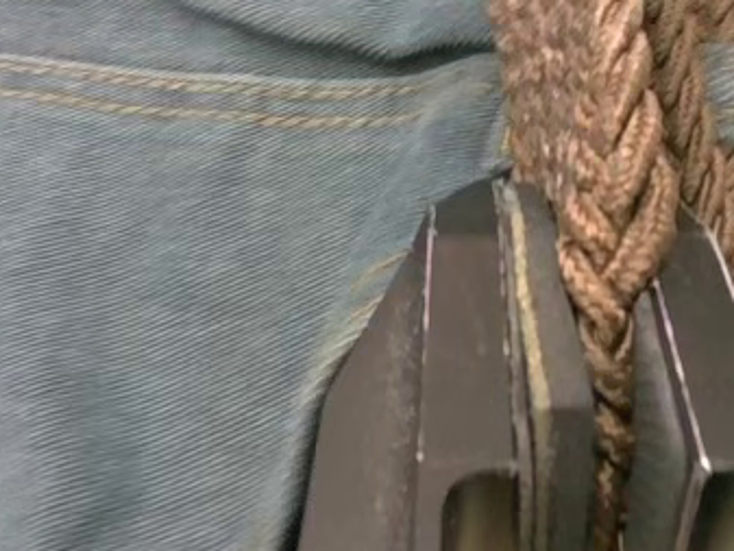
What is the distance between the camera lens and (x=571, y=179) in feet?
0.24

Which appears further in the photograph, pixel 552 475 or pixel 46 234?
pixel 46 234

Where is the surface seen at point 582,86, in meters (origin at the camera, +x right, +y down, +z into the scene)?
(0.019, -0.017, 0.073)

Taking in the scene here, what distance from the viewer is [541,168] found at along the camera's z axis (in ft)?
0.27

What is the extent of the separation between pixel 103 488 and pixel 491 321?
0.12 meters

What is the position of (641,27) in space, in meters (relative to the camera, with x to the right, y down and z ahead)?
(0.024, -0.021, 0.071)

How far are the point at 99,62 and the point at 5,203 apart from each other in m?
0.04

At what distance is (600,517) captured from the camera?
0.07 meters

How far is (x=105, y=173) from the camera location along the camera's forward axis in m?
0.19

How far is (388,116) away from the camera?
16.6 centimetres

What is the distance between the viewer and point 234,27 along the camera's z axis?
185mm

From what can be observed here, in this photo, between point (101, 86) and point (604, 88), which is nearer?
point (604, 88)

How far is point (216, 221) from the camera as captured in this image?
0.18 m

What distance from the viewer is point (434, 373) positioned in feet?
0.21

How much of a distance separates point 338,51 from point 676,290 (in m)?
0.12

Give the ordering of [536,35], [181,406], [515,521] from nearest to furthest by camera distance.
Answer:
1. [515,521]
2. [536,35]
3. [181,406]

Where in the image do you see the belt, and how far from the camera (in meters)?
[591,92], 0.071 meters

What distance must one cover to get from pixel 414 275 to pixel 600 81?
0.074 feet
